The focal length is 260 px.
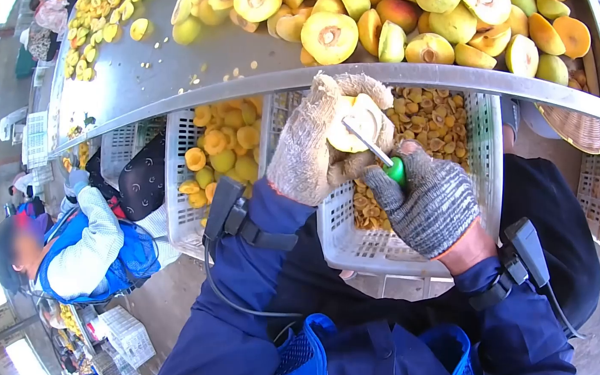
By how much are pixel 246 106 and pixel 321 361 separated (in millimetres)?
593

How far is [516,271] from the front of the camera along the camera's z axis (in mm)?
175

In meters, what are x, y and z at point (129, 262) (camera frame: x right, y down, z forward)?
(-0.616, 0.245, 0.763)

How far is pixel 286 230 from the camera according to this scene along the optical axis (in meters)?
0.285

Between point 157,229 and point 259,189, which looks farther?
point 157,229

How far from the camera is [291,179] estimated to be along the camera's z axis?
0.237 metres

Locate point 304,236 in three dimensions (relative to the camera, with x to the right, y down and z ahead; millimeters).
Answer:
(6, 80, 427)

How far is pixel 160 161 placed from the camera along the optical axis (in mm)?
721

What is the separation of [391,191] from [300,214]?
0.335 feet

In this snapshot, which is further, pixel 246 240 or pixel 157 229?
pixel 157 229

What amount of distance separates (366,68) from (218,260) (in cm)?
29.5

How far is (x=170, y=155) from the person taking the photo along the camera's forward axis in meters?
0.711

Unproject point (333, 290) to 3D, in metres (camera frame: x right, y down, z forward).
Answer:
(0.051, 0.166, 0.398)

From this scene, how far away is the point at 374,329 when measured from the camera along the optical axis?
274 mm

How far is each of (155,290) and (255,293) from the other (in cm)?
149.8

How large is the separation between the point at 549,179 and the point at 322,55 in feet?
1.546

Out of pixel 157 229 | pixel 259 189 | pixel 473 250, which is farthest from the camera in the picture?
pixel 157 229

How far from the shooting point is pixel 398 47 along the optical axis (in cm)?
26.3

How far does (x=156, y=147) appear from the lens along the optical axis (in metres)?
0.716

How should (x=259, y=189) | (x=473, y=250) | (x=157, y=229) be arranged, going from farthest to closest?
(x=157, y=229) → (x=259, y=189) → (x=473, y=250)

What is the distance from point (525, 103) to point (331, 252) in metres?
0.652

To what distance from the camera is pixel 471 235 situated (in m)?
0.208
